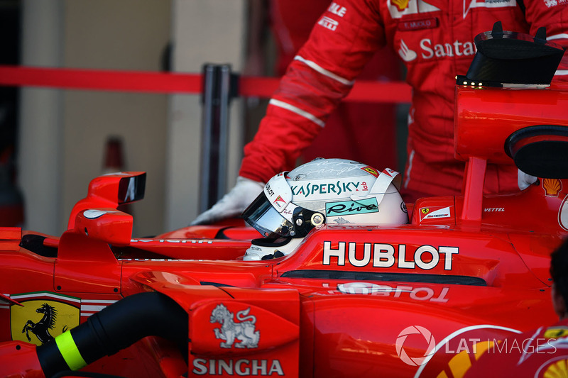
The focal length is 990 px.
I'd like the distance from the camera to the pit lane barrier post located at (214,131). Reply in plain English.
The pit lane barrier post located at (214,131) sits 3.16 meters from the camera.
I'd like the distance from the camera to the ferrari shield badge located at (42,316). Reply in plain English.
The ferrari shield badge located at (42,316) sits 1.73 meters from the camera.
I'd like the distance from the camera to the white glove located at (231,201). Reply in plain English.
The white glove located at (231,201) sits 2.33 meters from the camera.
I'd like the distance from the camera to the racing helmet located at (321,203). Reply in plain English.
The racing helmet located at (321,203) sits 1.88 meters from the camera.
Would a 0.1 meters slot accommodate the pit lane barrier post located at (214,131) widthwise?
yes
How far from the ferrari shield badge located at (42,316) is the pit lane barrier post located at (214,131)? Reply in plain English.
The vector from the pit lane barrier post located at (214,131) to the ferrari shield badge located at (42,316) has a length of 1.50 meters.
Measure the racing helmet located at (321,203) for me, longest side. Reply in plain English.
The estimated length of the racing helmet located at (321,203) is 0.30 meters.
